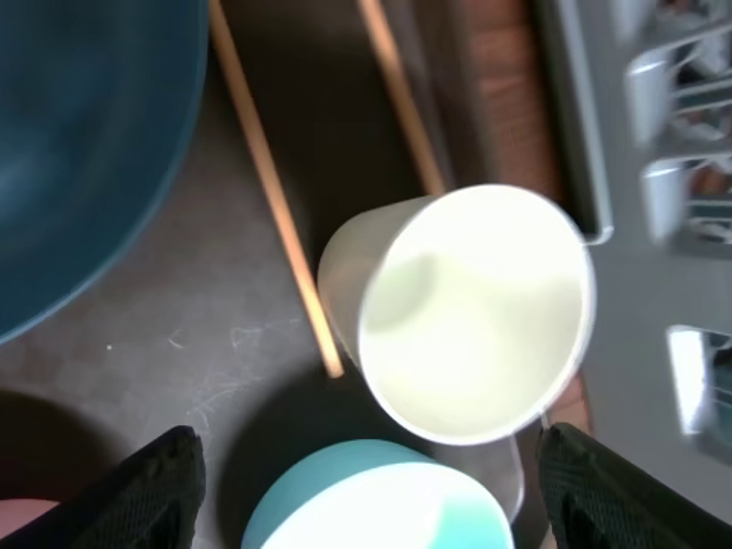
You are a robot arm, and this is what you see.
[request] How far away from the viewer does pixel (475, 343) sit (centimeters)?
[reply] 17.6 cm
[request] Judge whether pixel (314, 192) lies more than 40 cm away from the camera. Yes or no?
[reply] no
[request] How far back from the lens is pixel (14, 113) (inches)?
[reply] 6.5 in
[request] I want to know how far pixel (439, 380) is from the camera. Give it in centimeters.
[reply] 17.0 cm
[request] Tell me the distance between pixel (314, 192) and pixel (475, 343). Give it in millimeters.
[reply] 87 mm
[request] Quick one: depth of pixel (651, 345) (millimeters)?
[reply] 221 mm
